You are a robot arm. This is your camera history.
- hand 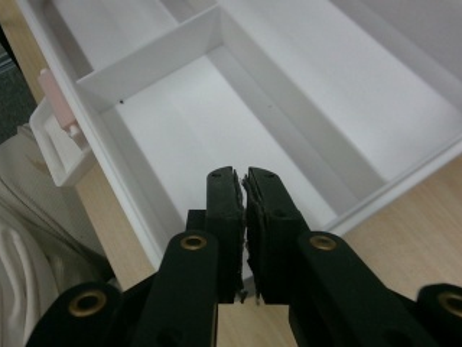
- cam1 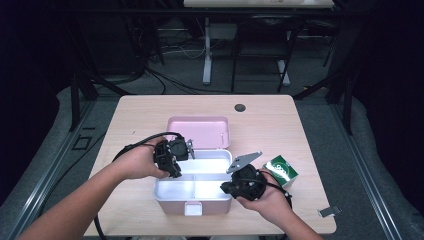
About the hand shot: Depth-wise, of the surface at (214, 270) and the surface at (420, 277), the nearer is the surface at (214, 270).
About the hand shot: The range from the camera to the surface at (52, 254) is 0.303 m.
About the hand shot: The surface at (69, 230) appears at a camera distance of 0.332 m.
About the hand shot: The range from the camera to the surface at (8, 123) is 0.989 m.
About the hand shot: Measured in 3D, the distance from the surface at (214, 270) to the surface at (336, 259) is 0.026 m.
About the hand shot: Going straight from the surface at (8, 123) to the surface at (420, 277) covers 1.185 m.
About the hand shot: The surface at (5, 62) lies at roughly 1.071 m from the camera.
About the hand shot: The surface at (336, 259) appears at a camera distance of 0.067 m.
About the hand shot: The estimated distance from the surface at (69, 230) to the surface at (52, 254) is 0.034 m.
